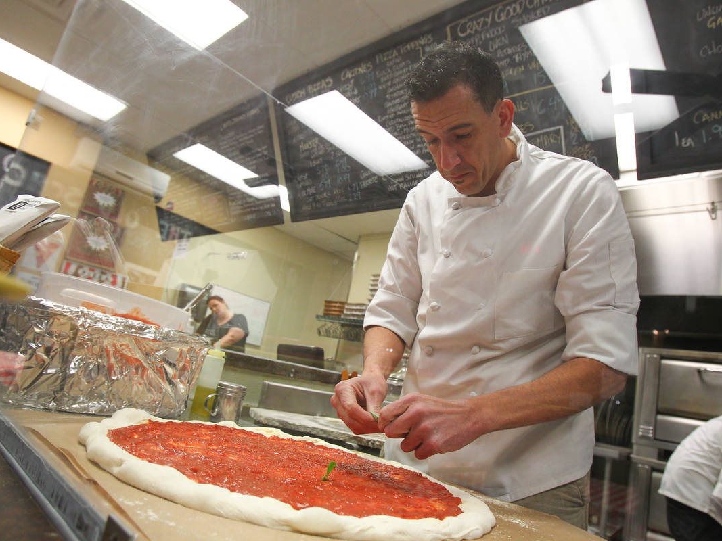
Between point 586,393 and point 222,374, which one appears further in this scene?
point 222,374

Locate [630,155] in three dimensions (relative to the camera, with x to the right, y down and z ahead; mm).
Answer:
(703, -301, 1215)

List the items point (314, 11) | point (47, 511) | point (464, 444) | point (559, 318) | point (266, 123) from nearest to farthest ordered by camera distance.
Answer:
point (47, 511)
point (464, 444)
point (559, 318)
point (314, 11)
point (266, 123)

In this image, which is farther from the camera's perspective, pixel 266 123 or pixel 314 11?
pixel 266 123

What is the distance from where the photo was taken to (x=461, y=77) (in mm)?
1186

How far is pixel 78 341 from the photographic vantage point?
118 centimetres

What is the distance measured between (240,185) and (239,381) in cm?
99

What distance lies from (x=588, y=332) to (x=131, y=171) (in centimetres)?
203

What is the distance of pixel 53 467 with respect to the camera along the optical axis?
60 cm

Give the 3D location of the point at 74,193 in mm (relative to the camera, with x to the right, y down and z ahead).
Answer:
(-1193, -320, 1990)

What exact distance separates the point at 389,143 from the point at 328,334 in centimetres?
116

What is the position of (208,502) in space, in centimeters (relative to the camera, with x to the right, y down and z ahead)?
(-23, 35, 72)

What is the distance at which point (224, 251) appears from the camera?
272 cm

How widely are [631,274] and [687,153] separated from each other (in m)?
0.33

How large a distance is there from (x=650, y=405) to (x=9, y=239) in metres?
1.49

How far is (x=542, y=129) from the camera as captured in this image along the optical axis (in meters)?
1.37

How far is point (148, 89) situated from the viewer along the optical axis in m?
1.92

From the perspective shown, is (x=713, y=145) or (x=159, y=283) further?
(x=159, y=283)

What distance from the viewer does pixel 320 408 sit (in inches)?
72.1

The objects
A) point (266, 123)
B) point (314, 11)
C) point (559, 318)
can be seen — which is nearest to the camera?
point (559, 318)

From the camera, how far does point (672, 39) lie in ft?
3.56

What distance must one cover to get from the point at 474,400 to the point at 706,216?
2.61 feet

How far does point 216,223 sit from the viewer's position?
2.62 meters
